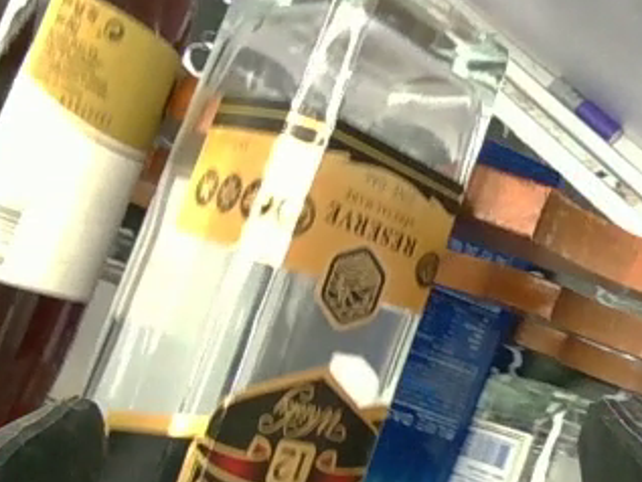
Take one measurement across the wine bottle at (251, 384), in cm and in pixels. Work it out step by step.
Real size ≈ 7.3 cm
Edges: (108, 334), (377, 429)
Apparent size = √((377 − 108)² + (429 − 334)²) = 285 px
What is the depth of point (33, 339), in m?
0.249
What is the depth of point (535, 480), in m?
0.395
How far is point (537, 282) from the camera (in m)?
0.349
